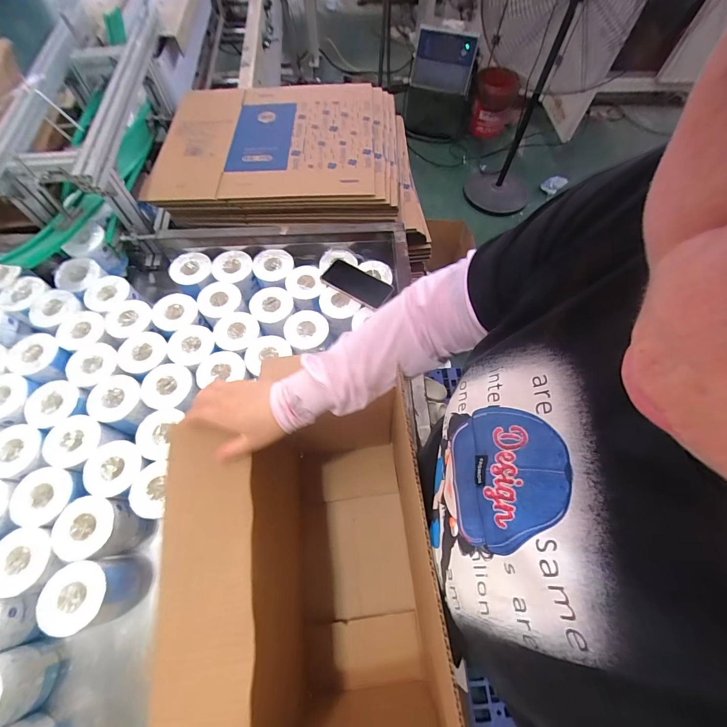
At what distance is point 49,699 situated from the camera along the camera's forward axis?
1.879 ft

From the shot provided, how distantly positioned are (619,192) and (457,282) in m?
0.150

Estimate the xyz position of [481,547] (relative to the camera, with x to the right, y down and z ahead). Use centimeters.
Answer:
(7.6, 11.8, 22.2)

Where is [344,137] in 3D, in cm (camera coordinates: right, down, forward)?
(-5.6, -65.9, 100.7)

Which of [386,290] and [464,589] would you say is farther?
[386,290]

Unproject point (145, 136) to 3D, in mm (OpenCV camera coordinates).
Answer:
(-675, -702, 1069)

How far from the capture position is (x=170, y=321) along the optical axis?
0.777 meters

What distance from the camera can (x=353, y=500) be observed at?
0.708m

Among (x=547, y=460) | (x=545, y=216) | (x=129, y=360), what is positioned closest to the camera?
(x=547, y=460)

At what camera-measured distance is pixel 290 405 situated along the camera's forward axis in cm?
41.1

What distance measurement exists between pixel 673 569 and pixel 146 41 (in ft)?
4.672

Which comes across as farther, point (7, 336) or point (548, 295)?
point (7, 336)

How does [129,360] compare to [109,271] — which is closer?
[129,360]

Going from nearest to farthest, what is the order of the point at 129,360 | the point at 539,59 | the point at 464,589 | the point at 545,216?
the point at 464,589 → the point at 545,216 → the point at 129,360 → the point at 539,59

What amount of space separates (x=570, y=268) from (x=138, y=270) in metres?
1.151

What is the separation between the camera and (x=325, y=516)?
27.52 inches

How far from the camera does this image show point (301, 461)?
0.731 metres

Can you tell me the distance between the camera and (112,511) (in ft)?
2.016

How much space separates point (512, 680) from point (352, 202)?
36.83 inches

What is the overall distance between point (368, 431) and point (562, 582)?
0.597 m

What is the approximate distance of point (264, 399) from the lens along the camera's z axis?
42.8cm

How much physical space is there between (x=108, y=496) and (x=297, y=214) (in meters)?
0.762

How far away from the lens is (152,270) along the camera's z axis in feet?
3.244
